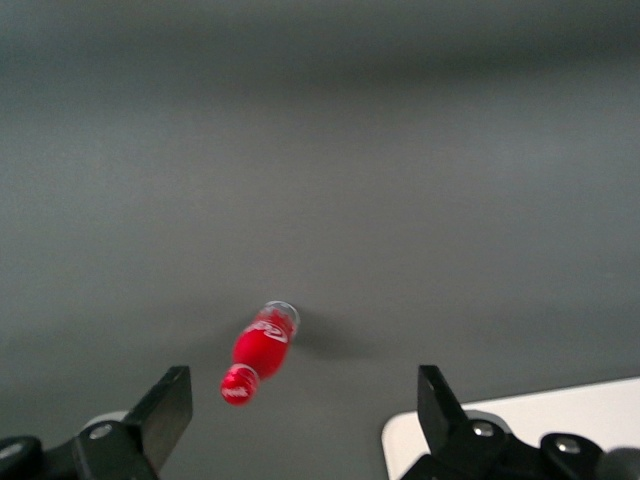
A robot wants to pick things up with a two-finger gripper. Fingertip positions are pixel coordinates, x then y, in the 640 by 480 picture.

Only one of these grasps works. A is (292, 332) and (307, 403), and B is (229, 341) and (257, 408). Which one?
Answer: B

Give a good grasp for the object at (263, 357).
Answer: [[226, 351], [271, 387]]

